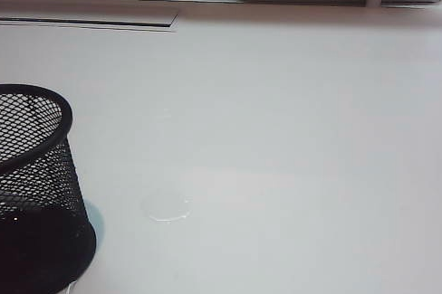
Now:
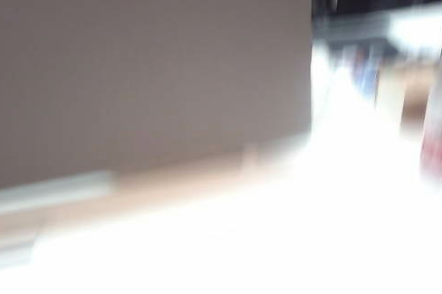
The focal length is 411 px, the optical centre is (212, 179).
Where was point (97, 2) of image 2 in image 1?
out of view
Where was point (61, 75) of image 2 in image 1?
out of view
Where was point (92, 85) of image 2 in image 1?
out of view
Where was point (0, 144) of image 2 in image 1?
out of view
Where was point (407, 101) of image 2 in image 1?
out of view
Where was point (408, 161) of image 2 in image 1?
out of view
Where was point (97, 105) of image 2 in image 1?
out of view
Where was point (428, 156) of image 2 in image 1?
out of view
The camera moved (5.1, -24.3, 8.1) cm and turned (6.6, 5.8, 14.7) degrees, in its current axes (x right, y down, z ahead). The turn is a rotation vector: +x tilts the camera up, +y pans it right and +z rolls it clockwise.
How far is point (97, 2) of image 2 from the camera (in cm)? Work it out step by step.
In image 1: out of view, so can't triangulate
Estimated depth ≈ 53.1 cm
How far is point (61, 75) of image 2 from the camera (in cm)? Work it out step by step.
In image 1: out of view, so can't triangulate
Estimated depth ≈ 56.7 cm
